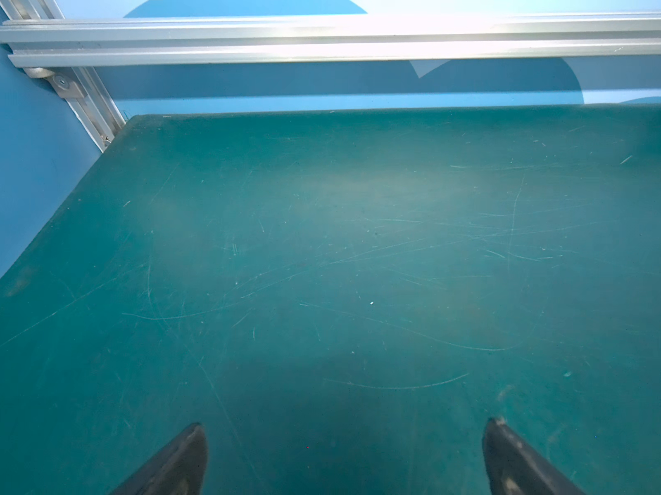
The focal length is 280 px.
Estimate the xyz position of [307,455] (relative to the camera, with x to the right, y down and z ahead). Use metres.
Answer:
(-0.012, 0.101, 0.137)

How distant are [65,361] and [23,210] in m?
0.179

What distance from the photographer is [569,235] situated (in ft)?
0.735

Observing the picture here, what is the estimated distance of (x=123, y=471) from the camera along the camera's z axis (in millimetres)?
137

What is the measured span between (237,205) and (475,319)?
217 mm

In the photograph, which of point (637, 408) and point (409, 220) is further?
point (409, 220)

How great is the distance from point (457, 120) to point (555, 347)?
27.5 centimetres

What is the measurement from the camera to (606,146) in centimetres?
30.5

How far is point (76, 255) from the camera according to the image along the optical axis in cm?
23.2

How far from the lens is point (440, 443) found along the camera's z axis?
5.39 inches

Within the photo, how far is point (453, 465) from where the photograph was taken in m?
0.130

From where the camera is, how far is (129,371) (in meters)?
0.169

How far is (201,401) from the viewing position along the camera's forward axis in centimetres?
15.6

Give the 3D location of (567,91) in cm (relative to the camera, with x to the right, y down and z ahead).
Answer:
(31.1, -18.9, 36.6)

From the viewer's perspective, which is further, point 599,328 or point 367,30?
point 367,30

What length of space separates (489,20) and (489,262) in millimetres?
239

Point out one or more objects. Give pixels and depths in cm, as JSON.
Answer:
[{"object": "green mat", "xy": [338, 257], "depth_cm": 21.8}]

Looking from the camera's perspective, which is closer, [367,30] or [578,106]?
[367,30]
